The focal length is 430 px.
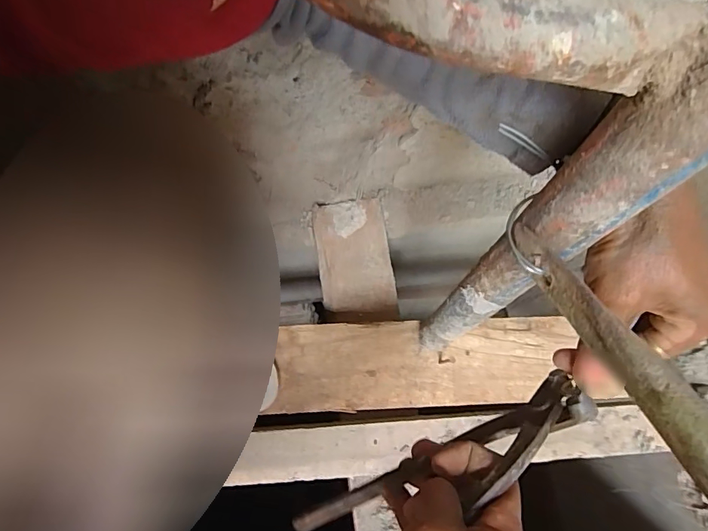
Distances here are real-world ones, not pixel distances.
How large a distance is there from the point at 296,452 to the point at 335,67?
1.508 ft

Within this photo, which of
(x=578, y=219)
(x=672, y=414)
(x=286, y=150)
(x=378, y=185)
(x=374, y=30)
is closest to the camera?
(x=374, y=30)

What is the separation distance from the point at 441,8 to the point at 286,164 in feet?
1.674

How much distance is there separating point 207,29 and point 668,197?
24.8cm

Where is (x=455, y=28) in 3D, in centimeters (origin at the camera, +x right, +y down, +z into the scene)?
(2.4, -5.5, 10.1)

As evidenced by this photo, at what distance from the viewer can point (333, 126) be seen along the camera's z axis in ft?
1.688

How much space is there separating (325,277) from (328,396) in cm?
17.8

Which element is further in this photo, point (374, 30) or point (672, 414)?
point (672, 414)

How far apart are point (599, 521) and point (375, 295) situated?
34.67 inches

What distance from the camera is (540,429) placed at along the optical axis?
246mm

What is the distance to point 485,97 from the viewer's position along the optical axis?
0.813 feet

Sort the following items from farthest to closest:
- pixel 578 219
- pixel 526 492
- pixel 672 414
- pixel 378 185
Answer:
pixel 526 492 → pixel 378 185 → pixel 578 219 → pixel 672 414

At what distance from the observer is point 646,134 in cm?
16.0

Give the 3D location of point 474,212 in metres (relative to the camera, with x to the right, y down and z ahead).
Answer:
(0.198, -0.087, 0.710)

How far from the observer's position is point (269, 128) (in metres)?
0.508

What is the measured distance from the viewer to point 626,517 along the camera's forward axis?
3.338 feet

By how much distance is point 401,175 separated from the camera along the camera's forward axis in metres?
0.652

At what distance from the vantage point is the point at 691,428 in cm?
14.6

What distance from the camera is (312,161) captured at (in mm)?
593

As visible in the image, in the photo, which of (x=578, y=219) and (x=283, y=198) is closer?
(x=578, y=219)

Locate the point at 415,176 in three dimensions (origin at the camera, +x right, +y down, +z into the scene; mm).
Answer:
(92, -135, 653)

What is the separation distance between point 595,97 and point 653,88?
7.4 cm

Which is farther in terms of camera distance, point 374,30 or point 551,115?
point 551,115
